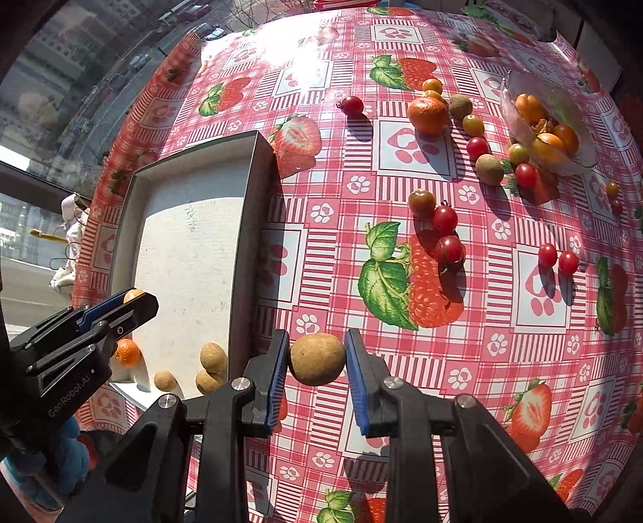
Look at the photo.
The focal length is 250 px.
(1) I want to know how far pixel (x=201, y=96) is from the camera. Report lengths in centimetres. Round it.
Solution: About 30 centimetres
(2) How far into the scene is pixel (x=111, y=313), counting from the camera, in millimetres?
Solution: About 123 millimetres
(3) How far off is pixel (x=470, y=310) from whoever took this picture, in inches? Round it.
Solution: About 6 inches
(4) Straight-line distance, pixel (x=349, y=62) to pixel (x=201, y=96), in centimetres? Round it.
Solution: About 24 centimetres
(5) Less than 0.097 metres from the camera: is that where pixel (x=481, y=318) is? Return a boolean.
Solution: False
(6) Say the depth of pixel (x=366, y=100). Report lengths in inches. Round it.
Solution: About 8 inches
